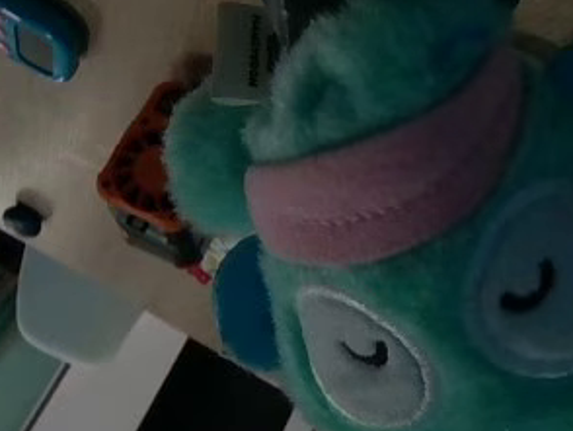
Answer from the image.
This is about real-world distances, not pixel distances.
Query: How far is it from pixel (371, 135) over to pixel (386, 172)?
Result: Close to 4 mm.
Query: Not the pixel distance, the real one: how far is pixel (330, 164) from pixel (16, 77)?
Result: It comes to 552 mm.
Query: How far does pixel (92, 24) lie from the point of view of this shot?
Result: Somewhere near 453 mm.
